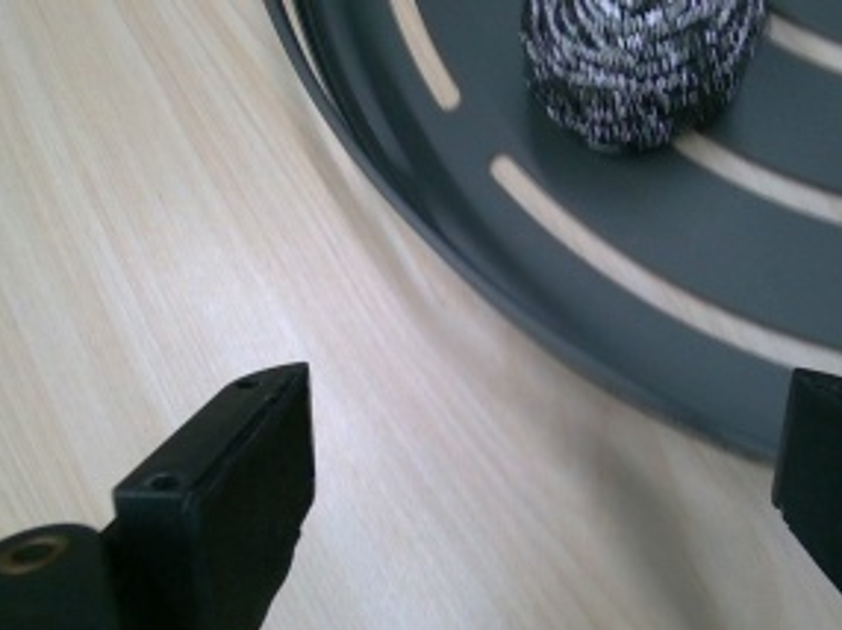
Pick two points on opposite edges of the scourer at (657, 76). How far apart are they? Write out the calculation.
Real span ≈ 5.2 cm
Opposite edges: (531, 76), (740, 76)
Apparent span = 740 - 531 = 209 px
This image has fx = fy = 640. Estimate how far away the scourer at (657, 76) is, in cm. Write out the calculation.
Distance from the camera = focal length * real span / apparent span = 640 * 5.2 / 209 = 15.9 cm
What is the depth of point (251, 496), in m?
0.077
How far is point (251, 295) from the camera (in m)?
0.196
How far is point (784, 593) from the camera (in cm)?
16.0
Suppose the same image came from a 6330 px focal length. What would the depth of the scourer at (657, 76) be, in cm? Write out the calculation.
Distance from the camera = focal length * real span / apparent span = 6330 * 5.2 / 209 = 157.5 cm
